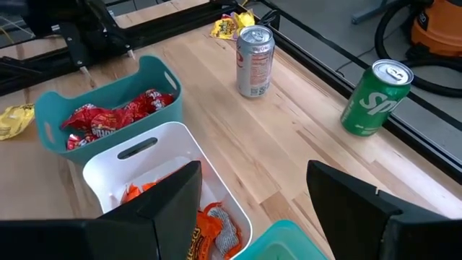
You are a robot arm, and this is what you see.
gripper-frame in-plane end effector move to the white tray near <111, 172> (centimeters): 18.2 left, 11.2 down
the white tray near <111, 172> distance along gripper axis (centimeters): 18.3
